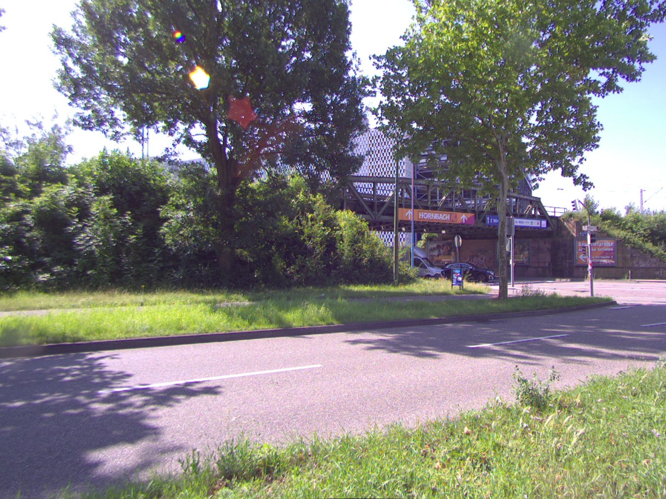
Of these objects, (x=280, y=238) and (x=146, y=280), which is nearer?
(x=146, y=280)

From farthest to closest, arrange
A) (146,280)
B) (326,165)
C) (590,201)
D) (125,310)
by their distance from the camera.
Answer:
(590,201)
(326,165)
(146,280)
(125,310)

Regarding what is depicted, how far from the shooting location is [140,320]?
889 centimetres

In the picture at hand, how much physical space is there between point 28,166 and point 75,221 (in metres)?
5.28

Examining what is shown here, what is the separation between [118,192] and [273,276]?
976 centimetres

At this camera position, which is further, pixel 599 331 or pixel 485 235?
pixel 485 235

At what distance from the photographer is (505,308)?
488 inches

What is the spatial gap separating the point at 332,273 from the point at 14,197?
626 inches

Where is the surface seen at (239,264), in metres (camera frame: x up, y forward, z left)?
(-0.78, 22.90, 5.11)

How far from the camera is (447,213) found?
37875 millimetres

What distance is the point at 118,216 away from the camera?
22.3 meters

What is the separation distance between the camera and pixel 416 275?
26.9 m

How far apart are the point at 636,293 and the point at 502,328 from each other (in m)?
15.7

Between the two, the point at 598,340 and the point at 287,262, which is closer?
the point at 598,340

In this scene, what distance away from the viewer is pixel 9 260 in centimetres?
1778

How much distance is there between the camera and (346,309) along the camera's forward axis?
10674mm

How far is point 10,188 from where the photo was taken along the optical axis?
70.3 feet

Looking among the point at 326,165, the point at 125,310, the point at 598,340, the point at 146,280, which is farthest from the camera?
the point at 326,165

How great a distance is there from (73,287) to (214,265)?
5721 millimetres

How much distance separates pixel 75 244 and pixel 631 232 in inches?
1963

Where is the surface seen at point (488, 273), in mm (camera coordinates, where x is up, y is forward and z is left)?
(-1946, 33857, -13199)

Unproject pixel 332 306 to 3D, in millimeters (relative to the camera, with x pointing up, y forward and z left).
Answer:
(-1518, 11398, -5)

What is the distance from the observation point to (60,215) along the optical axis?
20145mm
